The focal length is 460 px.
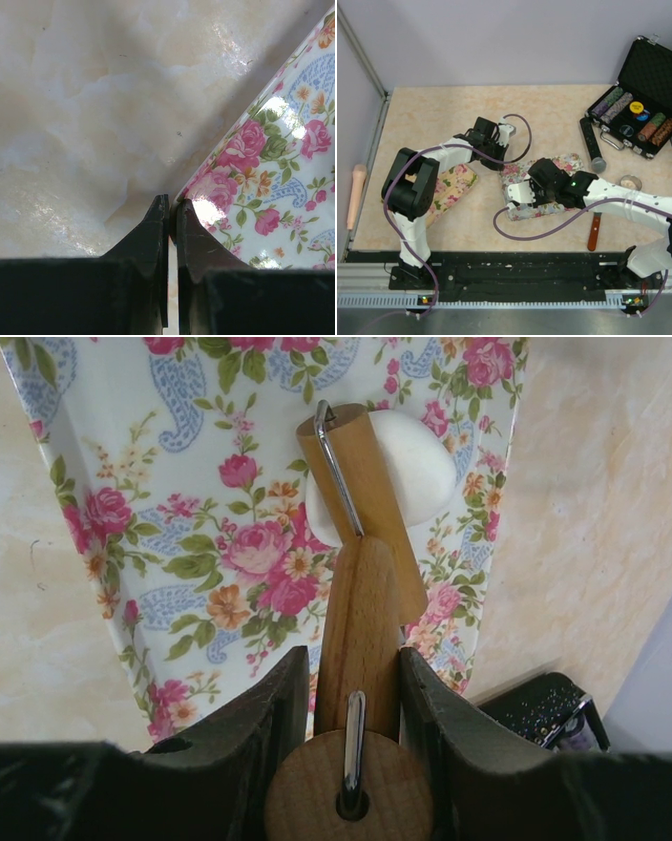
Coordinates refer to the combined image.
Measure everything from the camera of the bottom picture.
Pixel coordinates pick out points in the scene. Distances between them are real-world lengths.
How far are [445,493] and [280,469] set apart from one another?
0.256 feet

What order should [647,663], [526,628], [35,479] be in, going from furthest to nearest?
1. [647,663]
2. [526,628]
3. [35,479]

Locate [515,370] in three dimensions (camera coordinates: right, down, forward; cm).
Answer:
(9.4, -11.4, 23.2)

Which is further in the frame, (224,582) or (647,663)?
(647,663)

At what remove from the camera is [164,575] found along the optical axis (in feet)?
0.657

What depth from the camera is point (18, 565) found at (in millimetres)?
175

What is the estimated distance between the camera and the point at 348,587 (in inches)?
5.80

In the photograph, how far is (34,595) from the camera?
7.17 inches

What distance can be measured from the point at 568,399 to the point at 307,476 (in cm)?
18.1

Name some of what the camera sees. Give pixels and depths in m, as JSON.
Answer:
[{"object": "white mat", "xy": [129, 451], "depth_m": 0.171}, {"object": "wooden roller", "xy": [359, 620], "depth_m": 0.135}]

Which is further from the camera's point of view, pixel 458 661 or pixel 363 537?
pixel 458 661

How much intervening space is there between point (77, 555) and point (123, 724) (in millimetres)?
93

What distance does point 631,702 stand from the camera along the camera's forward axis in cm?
58.3

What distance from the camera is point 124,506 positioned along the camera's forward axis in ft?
0.589

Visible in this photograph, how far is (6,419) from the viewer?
0.501ft

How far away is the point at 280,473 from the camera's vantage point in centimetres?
20.2

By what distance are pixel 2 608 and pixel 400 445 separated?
171 mm

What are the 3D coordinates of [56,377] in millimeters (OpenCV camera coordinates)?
(-90, -68, 151)
